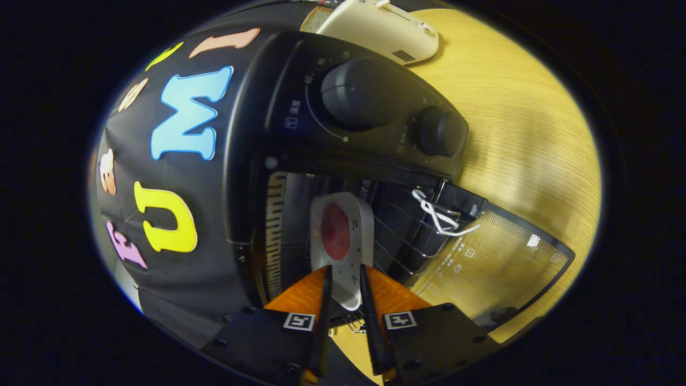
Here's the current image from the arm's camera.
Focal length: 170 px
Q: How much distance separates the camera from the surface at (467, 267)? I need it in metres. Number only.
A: 0.131
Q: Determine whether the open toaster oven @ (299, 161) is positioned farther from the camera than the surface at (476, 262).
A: Nope
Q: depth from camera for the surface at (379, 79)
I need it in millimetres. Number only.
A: 58
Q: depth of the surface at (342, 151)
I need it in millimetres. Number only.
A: 78
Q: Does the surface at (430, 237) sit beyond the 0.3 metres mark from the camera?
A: Nope
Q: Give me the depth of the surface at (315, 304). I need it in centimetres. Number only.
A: 8.0
